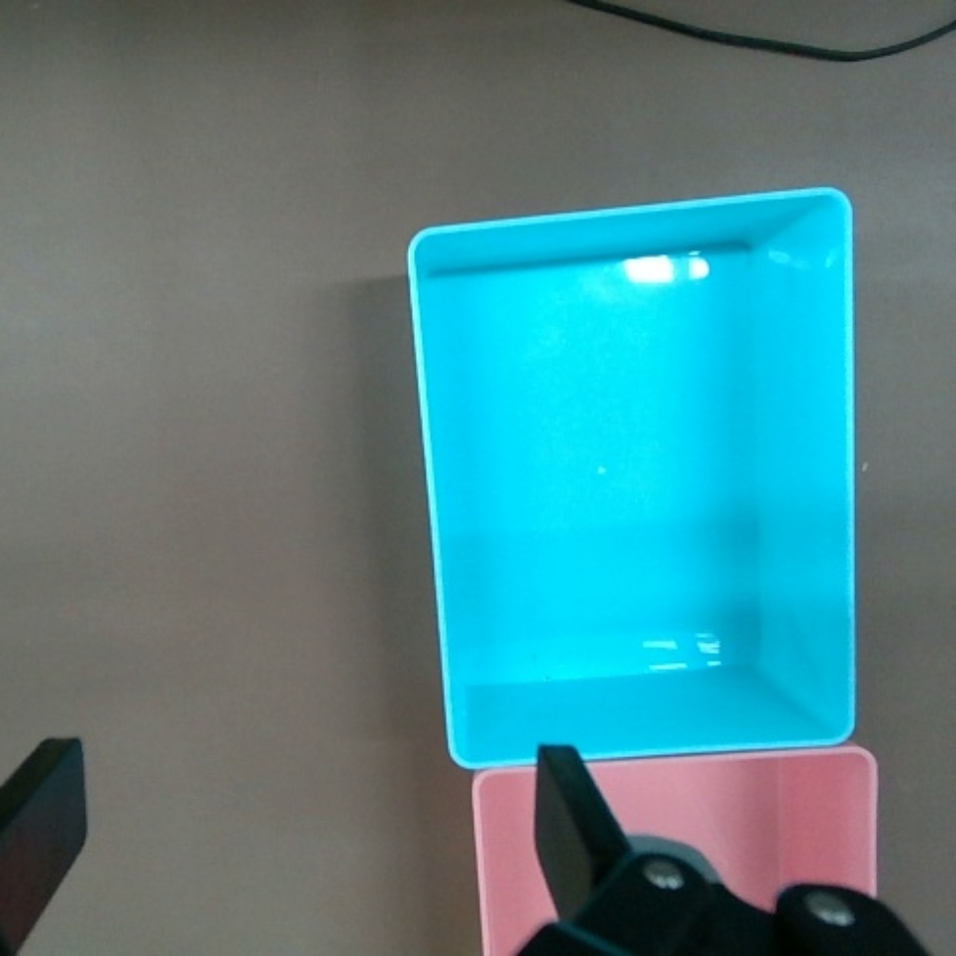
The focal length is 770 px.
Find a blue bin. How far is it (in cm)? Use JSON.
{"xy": [638, 369], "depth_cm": 53.1}
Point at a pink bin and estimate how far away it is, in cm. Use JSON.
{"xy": [775, 817], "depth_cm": 56.5}
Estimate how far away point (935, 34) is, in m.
0.496
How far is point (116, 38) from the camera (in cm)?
51.9
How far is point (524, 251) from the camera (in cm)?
49.0
